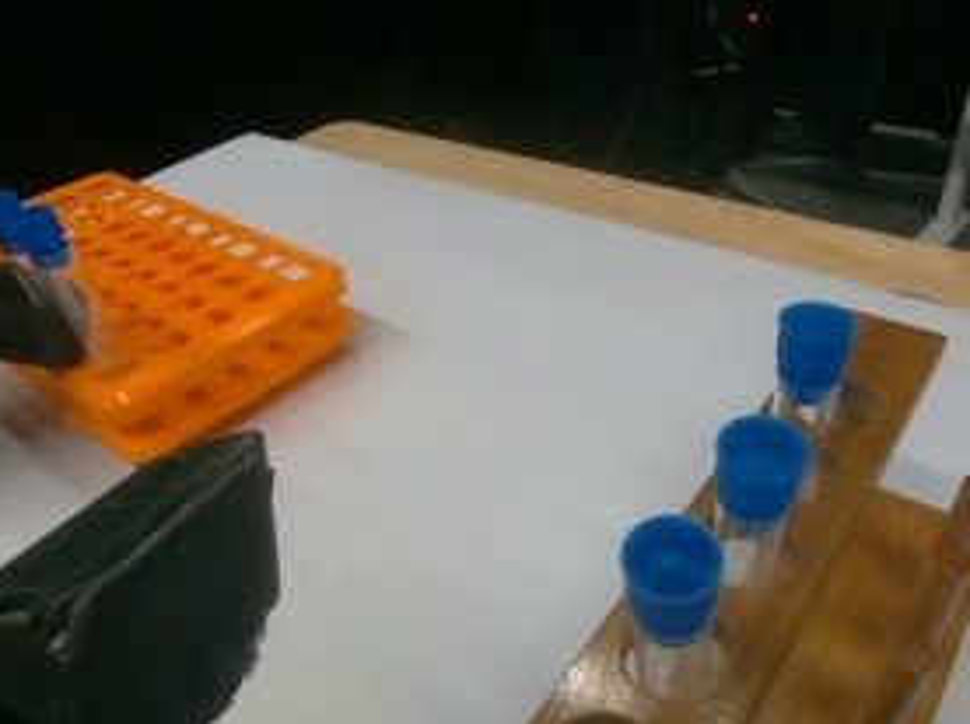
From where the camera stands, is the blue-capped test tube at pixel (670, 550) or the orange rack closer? the blue-capped test tube
